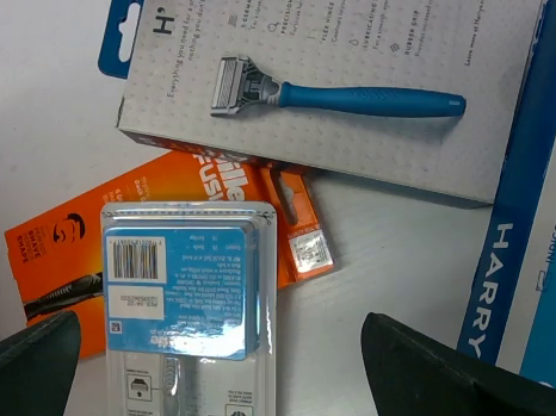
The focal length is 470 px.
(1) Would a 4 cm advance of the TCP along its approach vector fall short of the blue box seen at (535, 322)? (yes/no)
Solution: no
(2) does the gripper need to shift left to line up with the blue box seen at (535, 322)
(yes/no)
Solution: no
